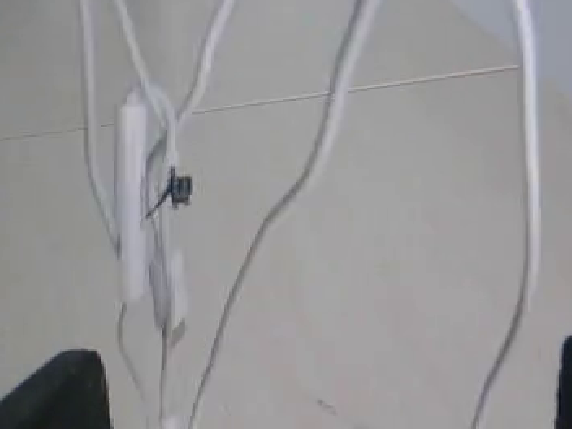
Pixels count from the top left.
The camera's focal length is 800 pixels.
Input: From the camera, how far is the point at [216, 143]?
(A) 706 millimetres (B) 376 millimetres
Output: (A)
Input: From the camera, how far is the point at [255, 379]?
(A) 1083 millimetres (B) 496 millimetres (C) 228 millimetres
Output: (B)
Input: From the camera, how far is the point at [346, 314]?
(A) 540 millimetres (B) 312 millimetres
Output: (A)
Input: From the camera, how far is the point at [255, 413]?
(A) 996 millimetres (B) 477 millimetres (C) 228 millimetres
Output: (B)
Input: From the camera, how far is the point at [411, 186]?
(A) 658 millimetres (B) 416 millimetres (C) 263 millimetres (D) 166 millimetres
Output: (A)
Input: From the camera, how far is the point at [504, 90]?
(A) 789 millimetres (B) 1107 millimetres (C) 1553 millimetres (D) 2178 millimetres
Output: (A)
